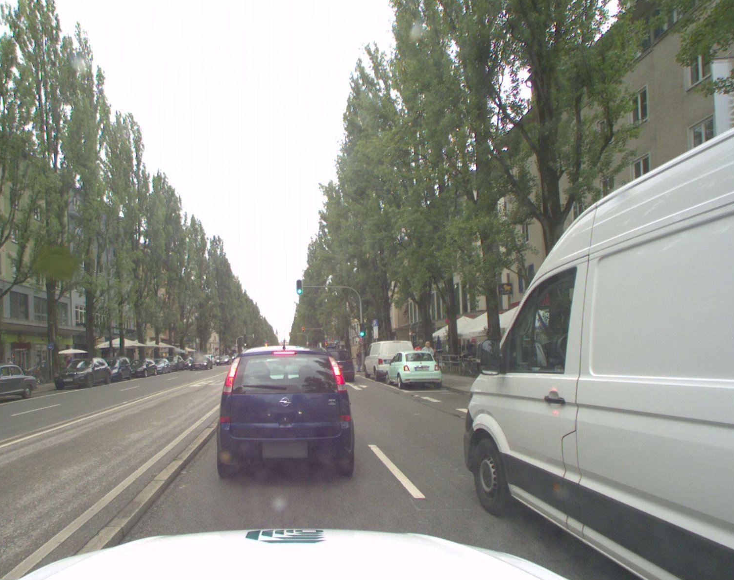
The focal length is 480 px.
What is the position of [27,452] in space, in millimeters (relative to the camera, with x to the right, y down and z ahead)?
(-5008, 2344, 6027)

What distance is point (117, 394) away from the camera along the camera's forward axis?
59.2 ft

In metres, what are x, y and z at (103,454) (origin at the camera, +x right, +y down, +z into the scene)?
(-3.72, 2.28, 5.97)

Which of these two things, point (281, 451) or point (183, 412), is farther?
point (183, 412)

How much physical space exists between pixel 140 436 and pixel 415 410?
22.4 feet

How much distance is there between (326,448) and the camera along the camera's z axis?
5.23 meters

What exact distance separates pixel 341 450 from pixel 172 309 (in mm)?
59892

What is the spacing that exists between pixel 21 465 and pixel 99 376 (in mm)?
22532

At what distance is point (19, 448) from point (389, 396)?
36.9 ft

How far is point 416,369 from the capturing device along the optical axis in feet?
61.4

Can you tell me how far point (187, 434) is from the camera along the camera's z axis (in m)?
7.65

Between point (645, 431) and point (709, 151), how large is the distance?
4.41 feet

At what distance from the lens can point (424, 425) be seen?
9.52m

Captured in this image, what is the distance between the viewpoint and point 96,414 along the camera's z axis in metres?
10.4

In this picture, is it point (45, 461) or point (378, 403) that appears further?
point (378, 403)

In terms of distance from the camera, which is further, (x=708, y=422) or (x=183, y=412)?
(x=183, y=412)

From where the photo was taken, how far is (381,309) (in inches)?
1804

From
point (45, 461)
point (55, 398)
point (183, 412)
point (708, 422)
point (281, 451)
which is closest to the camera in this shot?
point (708, 422)

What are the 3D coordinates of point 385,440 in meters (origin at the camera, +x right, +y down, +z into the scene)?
(0.27, 2.49, 7.90)

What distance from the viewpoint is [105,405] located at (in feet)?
44.4

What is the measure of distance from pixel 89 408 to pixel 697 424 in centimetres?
1453

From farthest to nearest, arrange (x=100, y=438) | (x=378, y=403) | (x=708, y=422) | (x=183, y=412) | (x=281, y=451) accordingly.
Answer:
(x=378, y=403) > (x=183, y=412) > (x=100, y=438) > (x=281, y=451) > (x=708, y=422)

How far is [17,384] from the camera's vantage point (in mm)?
16600
